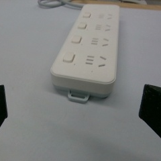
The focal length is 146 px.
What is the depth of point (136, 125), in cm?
14.0
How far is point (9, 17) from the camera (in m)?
0.349
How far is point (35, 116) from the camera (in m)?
0.154
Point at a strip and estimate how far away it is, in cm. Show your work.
Location: (88, 50)
Edge pixels: (60, 51), (117, 54)
Apparent span = √((117 − 60)² + (54 − 51)²) = 57 px
True span ≈ 6.9 cm
Depth = focal length × true span / apparent span = 146 × 6.9 / 57 = 17.7 cm
